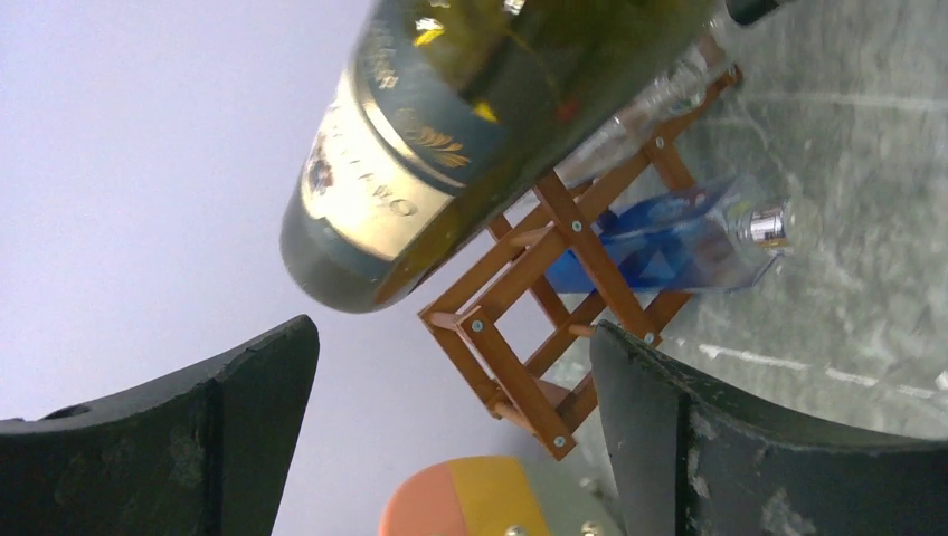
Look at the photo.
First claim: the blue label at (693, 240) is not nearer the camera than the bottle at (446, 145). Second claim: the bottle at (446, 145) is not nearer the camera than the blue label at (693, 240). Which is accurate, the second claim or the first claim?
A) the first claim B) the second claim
A
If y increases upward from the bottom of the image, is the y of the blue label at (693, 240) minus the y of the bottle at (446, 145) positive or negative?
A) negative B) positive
A
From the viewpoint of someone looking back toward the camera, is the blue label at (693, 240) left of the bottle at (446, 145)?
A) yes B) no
A
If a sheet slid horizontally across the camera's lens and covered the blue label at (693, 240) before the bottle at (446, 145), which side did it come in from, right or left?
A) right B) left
A
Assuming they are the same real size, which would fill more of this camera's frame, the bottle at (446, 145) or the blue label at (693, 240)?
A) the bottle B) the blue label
A
